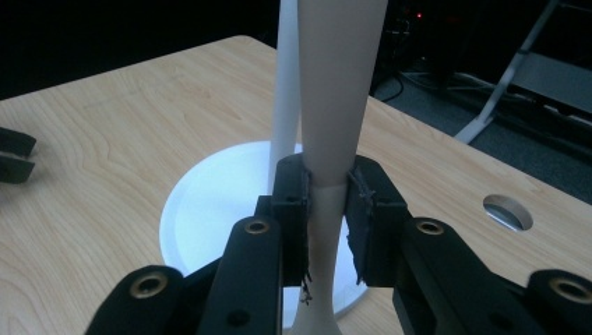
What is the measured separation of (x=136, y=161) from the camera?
34.3 cm

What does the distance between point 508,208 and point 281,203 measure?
1.222 feet

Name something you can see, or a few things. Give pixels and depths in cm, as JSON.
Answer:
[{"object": "spatula handle", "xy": [335, 90], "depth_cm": 7.1}]

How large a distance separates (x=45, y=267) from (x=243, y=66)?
0.398 metres

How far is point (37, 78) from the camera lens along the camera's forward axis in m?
1.007

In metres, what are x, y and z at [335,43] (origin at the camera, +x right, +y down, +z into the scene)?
(0.009, -0.026, 0.064)

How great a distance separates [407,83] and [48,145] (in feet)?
6.274

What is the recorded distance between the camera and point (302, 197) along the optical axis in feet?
0.253

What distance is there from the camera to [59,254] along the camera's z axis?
10.14 inches

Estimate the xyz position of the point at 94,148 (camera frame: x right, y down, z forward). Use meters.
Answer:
(-0.235, -0.022, 0.352)

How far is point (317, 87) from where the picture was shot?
72 millimetres

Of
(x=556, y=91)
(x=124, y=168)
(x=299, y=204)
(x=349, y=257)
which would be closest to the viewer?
(x=299, y=204)

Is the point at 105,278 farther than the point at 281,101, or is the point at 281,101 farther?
the point at 105,278

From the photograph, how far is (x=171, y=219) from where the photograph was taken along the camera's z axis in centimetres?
27.6

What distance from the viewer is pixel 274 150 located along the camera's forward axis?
24.1cm

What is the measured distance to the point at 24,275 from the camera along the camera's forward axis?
242mm

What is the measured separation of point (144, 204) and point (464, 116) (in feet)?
5.840

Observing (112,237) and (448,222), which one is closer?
(112,237)
